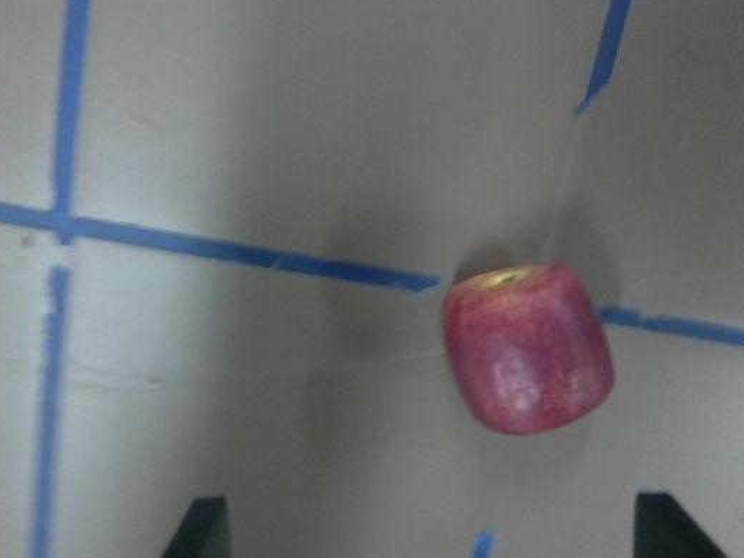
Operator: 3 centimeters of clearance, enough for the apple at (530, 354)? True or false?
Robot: False.
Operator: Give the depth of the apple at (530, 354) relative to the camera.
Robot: Approximately 12.2 inches.
